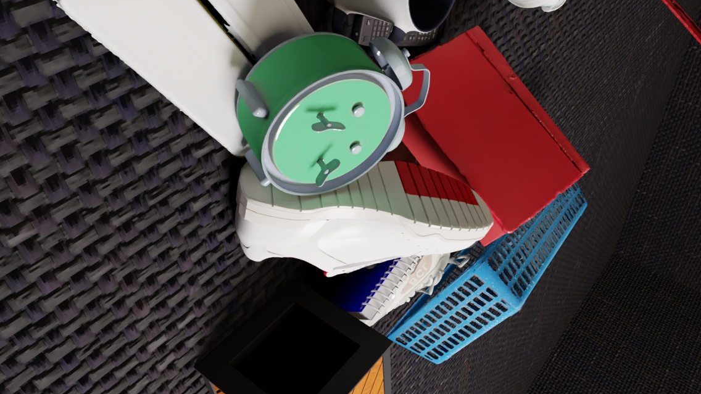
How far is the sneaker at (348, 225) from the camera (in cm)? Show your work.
Edge pixels: (235, 222), (492, 215)
True size across the view ≈ 24.3 cm
Size in pixels = √((492 - 235)² + (222 - 215)²) = 257 px
Focal length ≈ 570 px
Distance from the camera = focal length × true size / size in pixels = 570 × 24.3 / 257 = 53.9 cm
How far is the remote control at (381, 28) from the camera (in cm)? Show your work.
Edge pixels: (352, 26), (432, 41)
True size across the view ≈ 8.6 cm
Size in pixels = √((432 - 352)² + (41 - 26)²) = 81 px
Distance from the camera = focal length × true size / size in pixels = 570 × 8.6 / 81 = 60.5 cm
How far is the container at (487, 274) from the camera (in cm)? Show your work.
Edge pixels: (388, 338), (587, 203)
True size across the view ≈ 37.8 cm
Size in pixels = √((587 - 388)² + (338 - 203)²) = 240 px
Distance from the camera = focal length × true size / size in pixels = 570 × 37.8 / 240 = 89.8 cm
